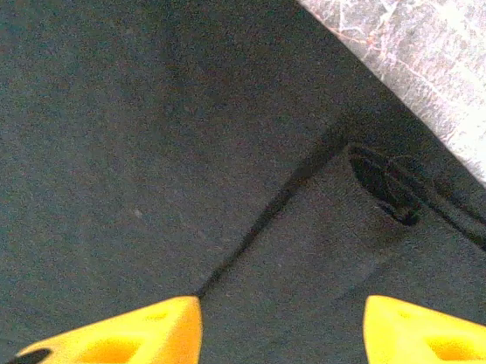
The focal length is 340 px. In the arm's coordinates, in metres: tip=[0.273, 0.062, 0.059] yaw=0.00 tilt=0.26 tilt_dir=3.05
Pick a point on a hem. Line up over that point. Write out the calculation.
Hem: at (383, 182)
Going straight down, the gripper lands at: (313, 226)
Error right in the picture ~ 0.024 m
Error up in the picture ~ 0.022 m
Picture right, in the arm's axes = (cos(yaw), sin(yaw)) = (cos(0.00), sin(0.00)) = (1.000, 0.000)
Picture up, in the arm's axes = (-sin(yaw), cos(yaw)) = (0.000, 1.000)
Move = error right * picture right + error up * picture up = 0.024 * (1.000, 0.000) + 0.022 * (0.000, 1.000) = (0.024, 0.022) m
New position = tip + move = (0.273, 0.062) + (0.024, 0.022) = (0.297, 0.084) m
Distance to move = sqrt(0.024**2 + 0.022**2) = 0.033 m
Already lined up (within 0.02 m)? 0.033 >= 0.02, so no
